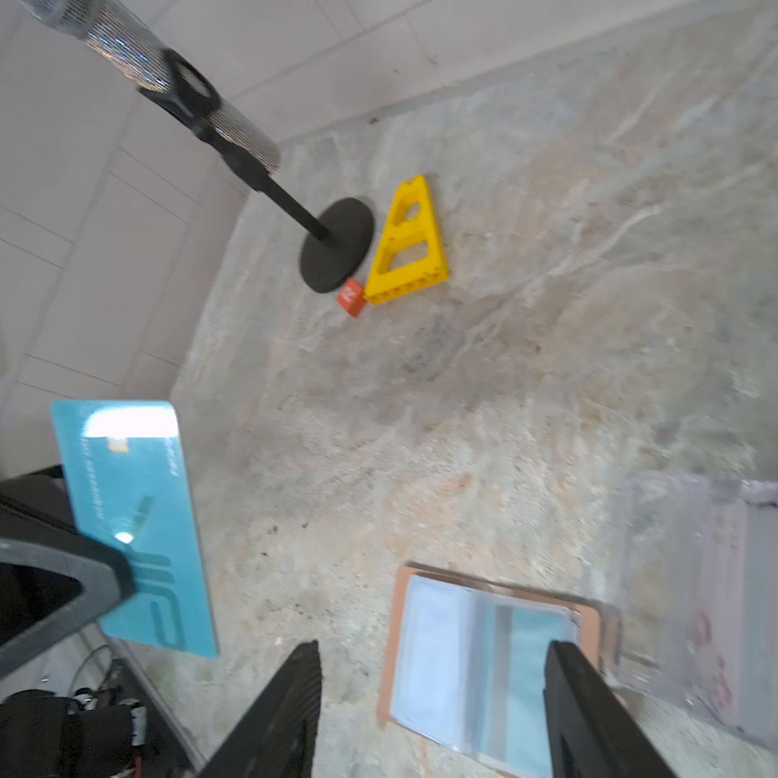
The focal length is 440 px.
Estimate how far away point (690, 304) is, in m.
0.30
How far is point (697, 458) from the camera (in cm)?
27.2
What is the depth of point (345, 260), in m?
0.52
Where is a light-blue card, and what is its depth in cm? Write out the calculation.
Position in the image: (118, 439)
Endpoints: (111, 400), (156, 646)
Size in the image = sqrt((156 - 111)**2 + (646 - 400)**2) = 250 px
Physical size ~ 8.8 cm
Distance from the camera = focal length * physical size / size in the image = 440 * 8.8 / 250 = 15.5 cm
